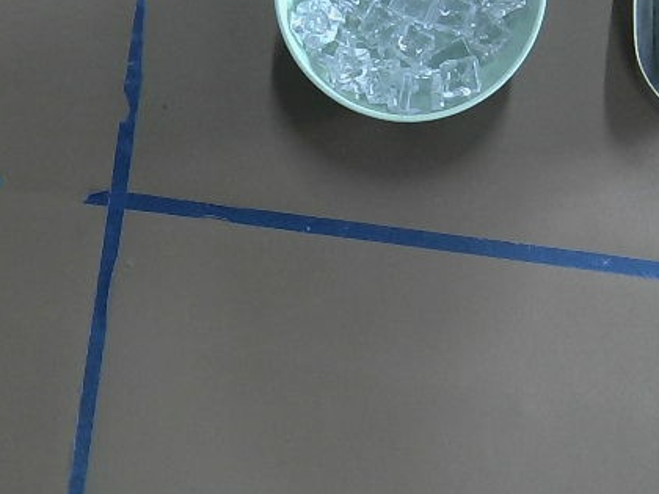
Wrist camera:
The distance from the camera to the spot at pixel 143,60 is 425 millimetres.
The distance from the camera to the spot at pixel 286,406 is 424 millimetres.
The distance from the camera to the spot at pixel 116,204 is 430 millimetres.
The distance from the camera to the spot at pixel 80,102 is 430 millimetres.
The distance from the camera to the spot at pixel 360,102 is 376 millimetres.
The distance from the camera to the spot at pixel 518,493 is 413 millimetres.
